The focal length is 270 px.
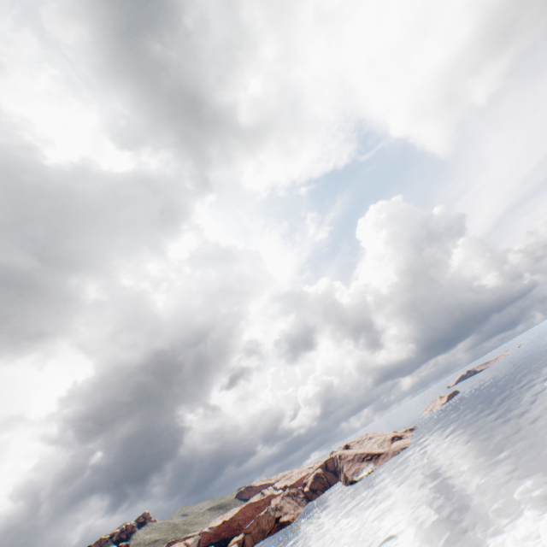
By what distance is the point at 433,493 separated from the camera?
53.8 metres

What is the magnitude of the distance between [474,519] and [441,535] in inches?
208

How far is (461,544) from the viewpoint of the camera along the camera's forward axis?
3481 cm

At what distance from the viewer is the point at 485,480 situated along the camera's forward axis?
153 feet

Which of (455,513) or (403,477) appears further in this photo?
(403,477)

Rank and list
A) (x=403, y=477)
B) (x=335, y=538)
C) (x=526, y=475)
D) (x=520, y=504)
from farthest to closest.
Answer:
(x=403, y=477), (x=335, y=538), (x=526, y=475), (x=520, y=504)

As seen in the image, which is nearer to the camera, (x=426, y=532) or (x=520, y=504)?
(x=520, y=504)

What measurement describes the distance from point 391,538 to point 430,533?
8699 mm

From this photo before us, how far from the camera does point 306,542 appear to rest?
71250mm

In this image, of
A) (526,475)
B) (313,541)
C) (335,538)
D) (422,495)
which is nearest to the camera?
(526,475)

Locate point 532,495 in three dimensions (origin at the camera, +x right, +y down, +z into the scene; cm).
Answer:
(3388, 2897, 3572)

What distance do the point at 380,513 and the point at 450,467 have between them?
1864cm

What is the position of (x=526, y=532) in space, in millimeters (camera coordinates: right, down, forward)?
(27992, 28750, 30312)

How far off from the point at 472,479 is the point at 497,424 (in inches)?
1182

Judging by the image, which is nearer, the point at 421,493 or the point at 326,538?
the point at 421,493

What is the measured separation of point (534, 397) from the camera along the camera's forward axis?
7438 centimetres

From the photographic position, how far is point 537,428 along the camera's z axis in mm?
54312

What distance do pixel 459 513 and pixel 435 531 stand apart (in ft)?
15.3

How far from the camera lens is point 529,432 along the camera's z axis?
54.5 metres

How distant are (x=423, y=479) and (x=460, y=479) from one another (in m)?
14.2

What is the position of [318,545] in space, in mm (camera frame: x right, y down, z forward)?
(10479, 63576, 63875)

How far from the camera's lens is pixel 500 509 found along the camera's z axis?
1449 inches

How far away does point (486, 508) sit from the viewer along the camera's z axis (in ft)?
127
